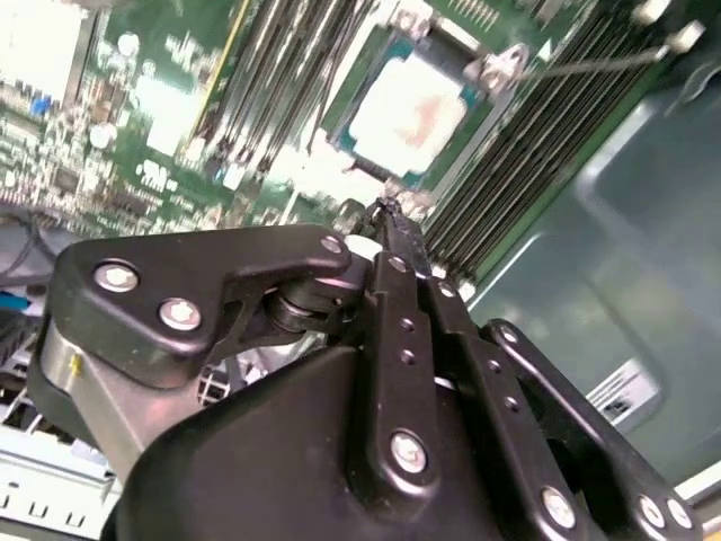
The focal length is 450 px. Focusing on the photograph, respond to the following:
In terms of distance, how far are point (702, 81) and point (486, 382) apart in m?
0.181

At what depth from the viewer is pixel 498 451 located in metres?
0.076

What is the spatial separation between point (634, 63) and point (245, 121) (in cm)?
17.9

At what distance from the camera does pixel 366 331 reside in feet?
0.317

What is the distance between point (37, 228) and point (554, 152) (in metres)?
0.276

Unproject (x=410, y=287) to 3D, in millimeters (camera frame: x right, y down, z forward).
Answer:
(13, 5, 115)

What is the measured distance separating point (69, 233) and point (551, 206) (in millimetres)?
268

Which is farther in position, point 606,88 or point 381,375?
point 606,88

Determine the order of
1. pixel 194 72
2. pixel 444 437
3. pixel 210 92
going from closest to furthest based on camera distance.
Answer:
1. pixel 444 437
2. pixel 210 92
3. pixel 194 72

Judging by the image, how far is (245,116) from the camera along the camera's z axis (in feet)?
0.676

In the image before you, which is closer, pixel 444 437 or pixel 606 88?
pixel 444 437

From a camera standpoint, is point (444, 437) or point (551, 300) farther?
point (551, 300)

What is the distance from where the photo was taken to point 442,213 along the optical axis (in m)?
0.236

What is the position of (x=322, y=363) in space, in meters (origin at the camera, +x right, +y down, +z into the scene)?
(-0.007, 0.018, 0.085)

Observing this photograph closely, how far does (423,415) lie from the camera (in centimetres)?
7.2

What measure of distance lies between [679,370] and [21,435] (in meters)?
0.278

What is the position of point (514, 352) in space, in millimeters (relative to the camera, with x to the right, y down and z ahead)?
(40, 22, 114)

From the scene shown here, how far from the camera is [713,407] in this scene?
0.128 m

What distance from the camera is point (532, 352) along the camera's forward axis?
11.9cm

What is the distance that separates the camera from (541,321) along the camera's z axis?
0.680ft

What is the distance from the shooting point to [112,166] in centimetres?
22.2

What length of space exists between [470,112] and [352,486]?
18.5 centimetres

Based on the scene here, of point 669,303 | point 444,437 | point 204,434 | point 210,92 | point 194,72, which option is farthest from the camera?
point 194,72
